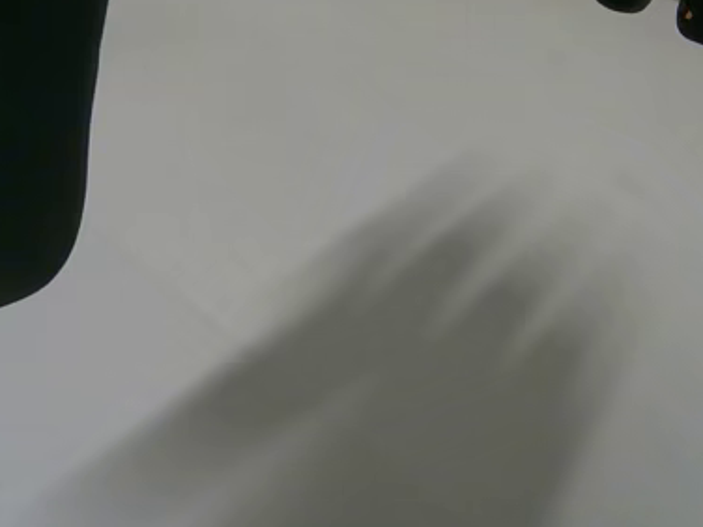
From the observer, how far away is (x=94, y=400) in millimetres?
192

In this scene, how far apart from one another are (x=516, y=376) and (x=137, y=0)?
0.246 meters

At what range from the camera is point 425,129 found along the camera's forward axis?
315 millimetres

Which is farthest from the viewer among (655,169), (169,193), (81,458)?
(655,169)

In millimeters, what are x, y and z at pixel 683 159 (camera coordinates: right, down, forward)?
(167, -52, 356)

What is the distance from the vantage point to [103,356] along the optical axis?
20.2 cm

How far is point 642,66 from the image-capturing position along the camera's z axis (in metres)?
0.440

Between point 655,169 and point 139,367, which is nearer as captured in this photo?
point 139,367

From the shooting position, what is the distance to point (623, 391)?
0.234 m

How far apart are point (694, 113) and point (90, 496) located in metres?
0.372

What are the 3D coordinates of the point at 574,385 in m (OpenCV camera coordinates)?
(0.070, 0.038, 0.230)

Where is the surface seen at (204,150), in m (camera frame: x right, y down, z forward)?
(-0.053, -0.041, 0.270)

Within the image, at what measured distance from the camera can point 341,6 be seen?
15.43 inches

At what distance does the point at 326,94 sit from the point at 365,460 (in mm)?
174

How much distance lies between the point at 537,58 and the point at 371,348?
0.251 meters

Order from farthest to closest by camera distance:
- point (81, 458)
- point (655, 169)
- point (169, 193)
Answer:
point (655, 169)
point (169, 193)
point (81, 458)

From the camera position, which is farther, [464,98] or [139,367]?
[464,98]

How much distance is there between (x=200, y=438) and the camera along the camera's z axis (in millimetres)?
192

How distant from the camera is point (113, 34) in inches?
12.34

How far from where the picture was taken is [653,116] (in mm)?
386

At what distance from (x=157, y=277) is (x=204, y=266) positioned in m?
0.014

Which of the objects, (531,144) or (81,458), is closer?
(81,458)

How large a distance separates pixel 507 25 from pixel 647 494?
1.006 ft
